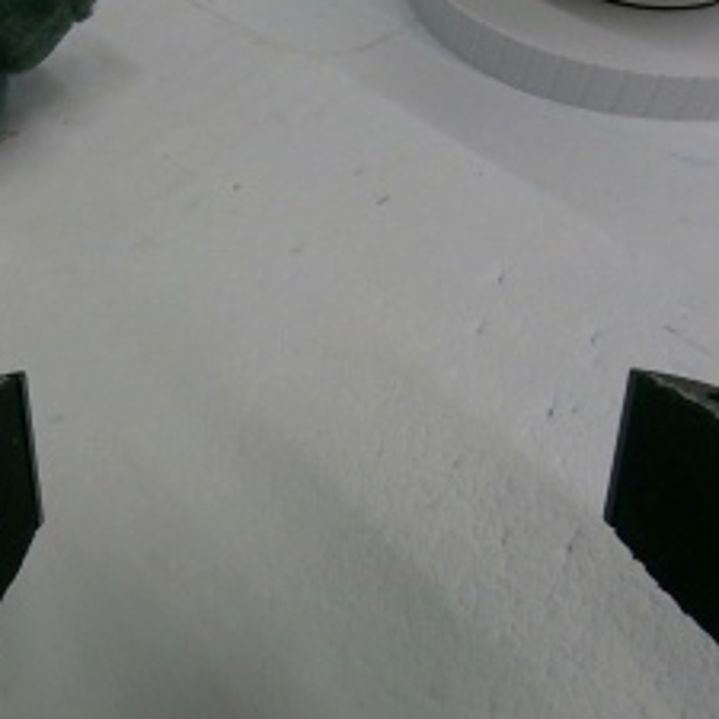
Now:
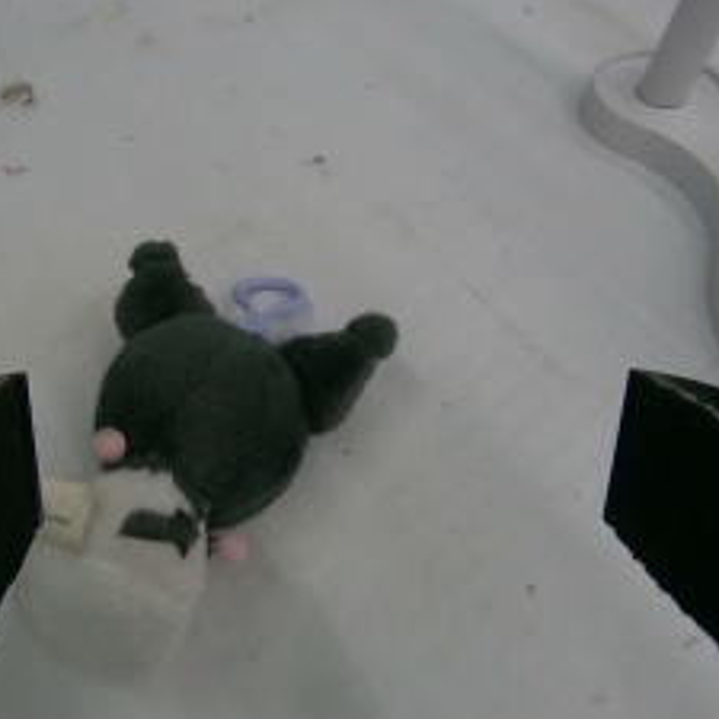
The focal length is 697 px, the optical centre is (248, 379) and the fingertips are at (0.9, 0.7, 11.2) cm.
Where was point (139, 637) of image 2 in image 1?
out of view
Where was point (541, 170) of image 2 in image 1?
out of view
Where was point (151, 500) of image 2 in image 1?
out of view
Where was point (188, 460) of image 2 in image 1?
out of view
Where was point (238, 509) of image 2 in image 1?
out of view
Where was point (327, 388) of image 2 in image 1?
[12, 15]
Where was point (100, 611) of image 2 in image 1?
out of view
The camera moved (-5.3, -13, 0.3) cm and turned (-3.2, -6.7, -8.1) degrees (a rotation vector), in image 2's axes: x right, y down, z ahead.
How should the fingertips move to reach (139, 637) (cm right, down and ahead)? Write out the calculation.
Match in image 1: out of view, so can't triangulate
Depth ≈ 16.3 cm
Right of the camera = (x - centre x) * depth / focal length = (139 - 248) * 16.3 / 697 = -2.5 cm
Down from the camera = (y - centre y) * depth / focal length = (637 - 379) * 16.3 / 697 = 6.0 cm
From the fingertips = (right, down, depth) - fingertips = (-2.5, 6.0, 16.3) - (0.9, 0.7, 11.2) = (-3.4, 5.3, 5.1) cm
Between the fingers? no
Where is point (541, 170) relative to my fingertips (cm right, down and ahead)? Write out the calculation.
Match in image 1: out of view, so can't triangulate
Depth ≈ 29.0 cm
Right of the camera = (x - centre x) * depth / focal length = (541 - 248) * 29.0 / 697 = 12.2 cm
Down from the camera = (y - centre y) * depth / focal length = (170 - 379) * 29.0 / 697 = -8.7 cm
From the fingertips = (right, down, depth) - fingertips = (12.2, -8.7, 29.0) - (0.9, 0.7, 11.2) = (11.3, -9.4, 17.8) cm
Between the fingers? no
